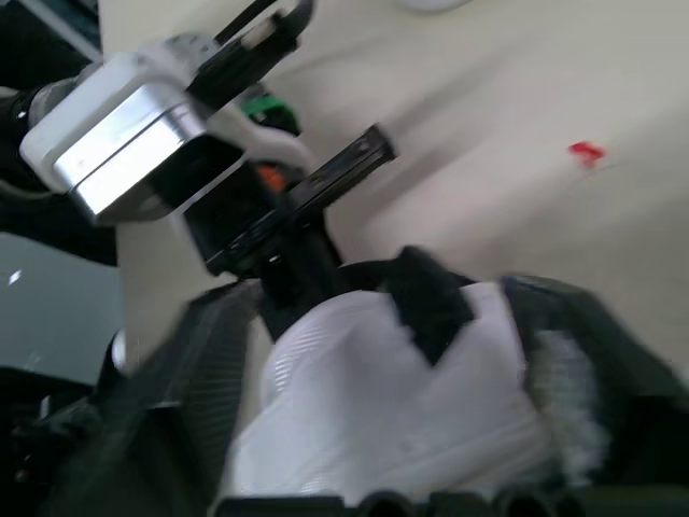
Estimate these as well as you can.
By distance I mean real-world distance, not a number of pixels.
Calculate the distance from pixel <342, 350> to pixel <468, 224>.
About 8.9 cm

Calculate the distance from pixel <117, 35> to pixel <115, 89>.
About 40.8 cm

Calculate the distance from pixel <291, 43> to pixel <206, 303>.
About 8.1 cm

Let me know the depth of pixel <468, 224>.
About 17.3 cm

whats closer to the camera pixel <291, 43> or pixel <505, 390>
Pixel <505, 390>

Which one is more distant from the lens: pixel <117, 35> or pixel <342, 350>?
Pixel <117, 35>

